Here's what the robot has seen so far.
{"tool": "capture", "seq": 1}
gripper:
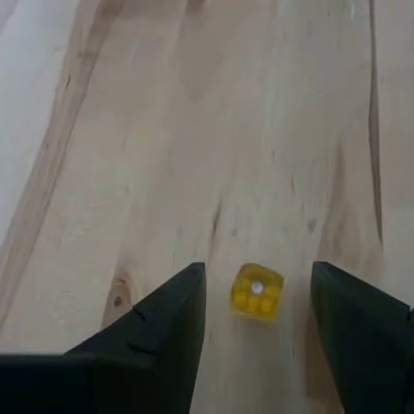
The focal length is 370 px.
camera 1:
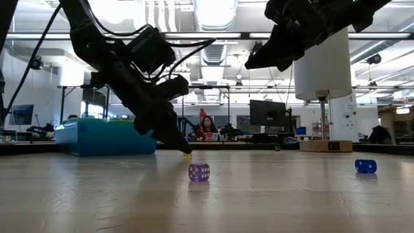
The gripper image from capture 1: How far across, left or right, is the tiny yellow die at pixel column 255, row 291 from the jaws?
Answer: 2 millimetres left
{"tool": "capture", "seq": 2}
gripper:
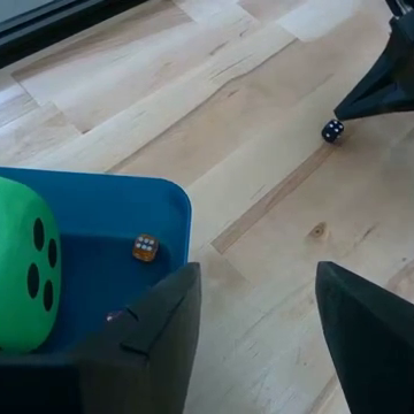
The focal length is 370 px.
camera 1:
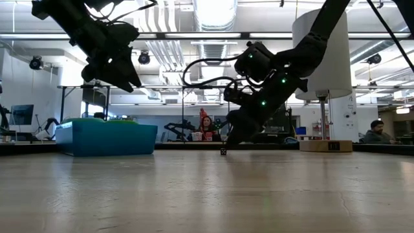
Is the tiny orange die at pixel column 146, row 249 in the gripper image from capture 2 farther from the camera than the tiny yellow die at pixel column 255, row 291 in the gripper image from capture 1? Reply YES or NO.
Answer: YES
